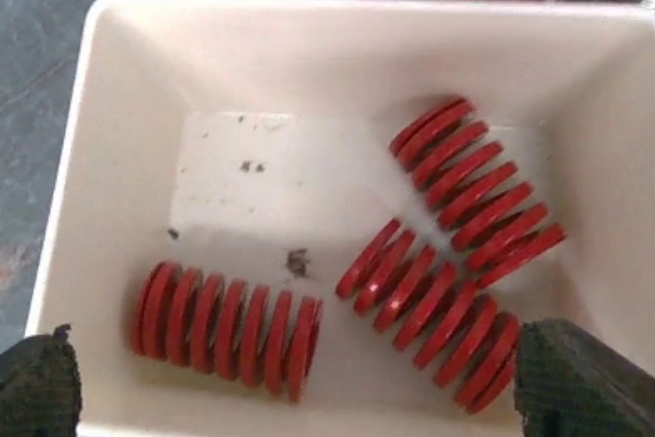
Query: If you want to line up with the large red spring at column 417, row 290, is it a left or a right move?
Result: Right!
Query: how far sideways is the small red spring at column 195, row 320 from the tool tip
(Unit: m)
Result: 0.02 metres to the left, approximately.
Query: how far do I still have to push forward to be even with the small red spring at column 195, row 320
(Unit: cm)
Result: 7 centimetres forward.
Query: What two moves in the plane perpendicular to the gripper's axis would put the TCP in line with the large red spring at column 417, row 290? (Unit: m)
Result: Move the gripper 0.04 metres to the right and 0.05 metres down.
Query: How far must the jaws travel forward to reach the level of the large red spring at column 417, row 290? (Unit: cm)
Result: Estimated 8 centimetres.
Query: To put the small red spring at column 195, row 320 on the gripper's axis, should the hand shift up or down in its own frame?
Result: It's down in the gripper's frame.
